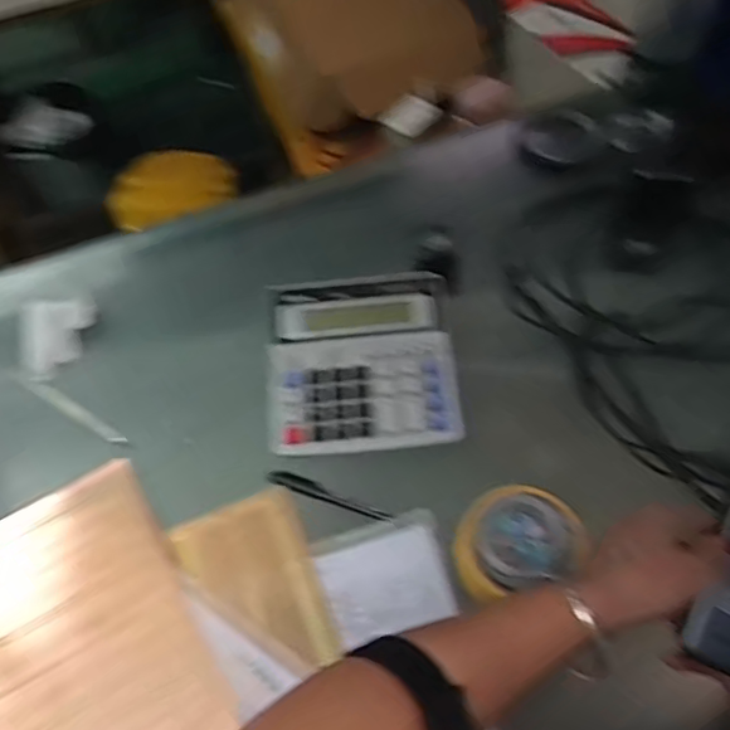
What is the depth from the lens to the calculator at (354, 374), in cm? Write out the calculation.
Edge pixels: (267, 370), (456, 370)
True span across the line of sight ≈ 16.9 cm
Span in the image = 456 − 267 = 189 px
Focal length ≈ 730 px
Distance from the camera = focal length × true span ÷ span in the image = 730 × 16.9 ÷ 189 = 65.3 cm
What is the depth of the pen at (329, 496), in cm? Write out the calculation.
Edge pixels: (268, 474), (393, 518)
True span across the line of sight ≈ 11.1 cm
Span in the image = √((393 − 268)² + (518 − 474)²) = 133 px
Distance from the camera = focal length × true span ÷ span in the image = 730 × 11.1 ÷ 133 = 60.9 cm
